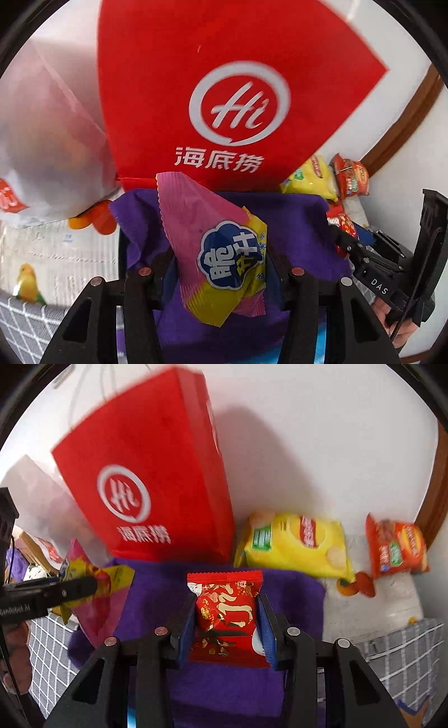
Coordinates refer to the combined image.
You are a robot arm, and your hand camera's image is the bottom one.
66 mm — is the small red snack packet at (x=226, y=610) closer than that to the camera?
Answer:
no
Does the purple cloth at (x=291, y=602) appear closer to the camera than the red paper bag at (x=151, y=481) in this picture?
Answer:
no
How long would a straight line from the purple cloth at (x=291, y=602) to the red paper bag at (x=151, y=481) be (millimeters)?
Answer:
I get 214 mm.
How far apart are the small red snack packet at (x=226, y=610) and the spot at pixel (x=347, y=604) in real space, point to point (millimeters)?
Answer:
Roughly 210 mm.
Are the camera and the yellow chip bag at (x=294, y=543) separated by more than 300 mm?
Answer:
no
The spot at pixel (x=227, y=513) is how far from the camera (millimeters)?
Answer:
It's 254 mm away.
